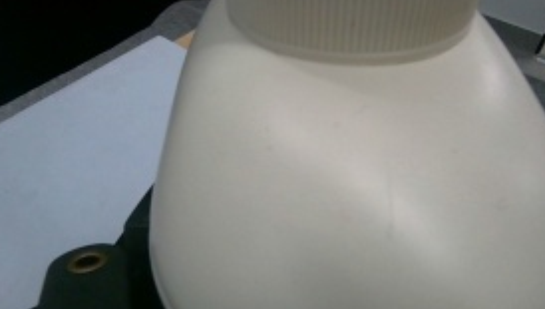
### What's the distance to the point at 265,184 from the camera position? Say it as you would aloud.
Six centimetres.

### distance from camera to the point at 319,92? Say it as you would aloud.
Seven centimetres.

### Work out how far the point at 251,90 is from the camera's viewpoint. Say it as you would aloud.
Seven centimetres.

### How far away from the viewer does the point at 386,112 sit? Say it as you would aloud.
Six centimetres.

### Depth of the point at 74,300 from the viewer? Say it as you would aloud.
Seven centimetres.

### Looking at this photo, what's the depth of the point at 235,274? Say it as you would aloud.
Six centimetres.

